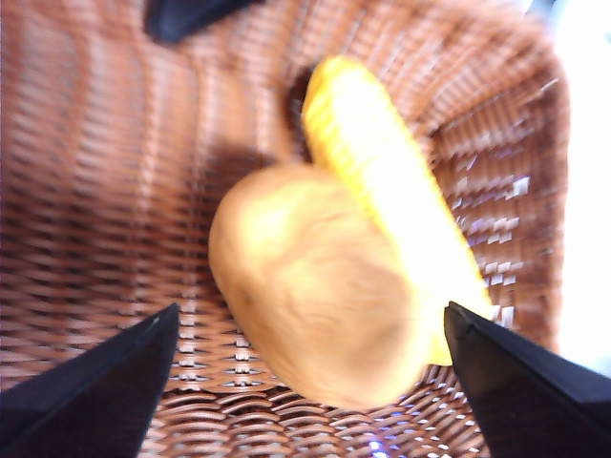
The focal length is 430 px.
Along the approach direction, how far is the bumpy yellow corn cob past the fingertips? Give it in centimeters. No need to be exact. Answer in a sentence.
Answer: The forward offset of the bumpy yellow corn cob from the gripper's fingertips along the gripper's pointing direction is 8 cm.
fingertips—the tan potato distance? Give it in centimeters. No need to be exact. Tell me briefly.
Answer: The tan potato lies roughly 2 cm from the fingertips.
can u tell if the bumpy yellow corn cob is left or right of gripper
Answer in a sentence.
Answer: Relative to the end effector, the bumpy yellow corn cob falls on the right.
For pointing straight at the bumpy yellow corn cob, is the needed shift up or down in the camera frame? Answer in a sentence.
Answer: To point straight at the bumpy yellow corn cob, the robot's hand shifts in its camera picture up.
